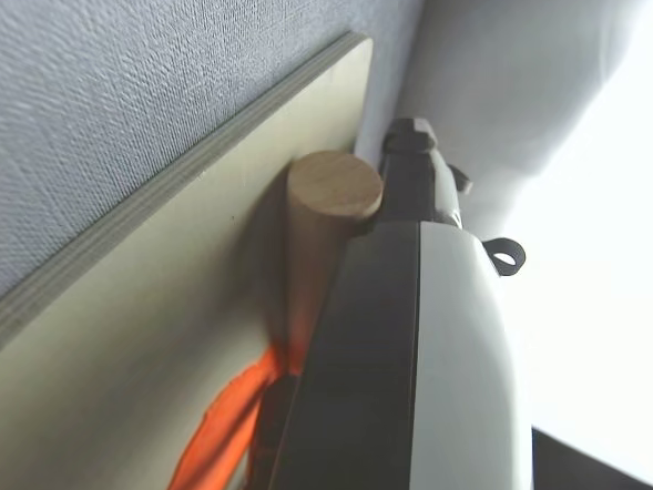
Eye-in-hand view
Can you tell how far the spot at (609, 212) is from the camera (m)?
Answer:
About 0.221 metres from the camera.
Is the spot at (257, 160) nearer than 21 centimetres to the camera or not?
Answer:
yes
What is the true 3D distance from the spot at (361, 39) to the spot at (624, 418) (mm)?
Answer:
~519 millimetres
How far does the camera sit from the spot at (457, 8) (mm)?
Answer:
Looks like 176 millimetres.
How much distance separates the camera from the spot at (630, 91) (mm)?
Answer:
It's roughly 168 millimetres from the lens.
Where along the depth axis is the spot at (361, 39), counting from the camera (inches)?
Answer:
Maybe 4.6 inches.
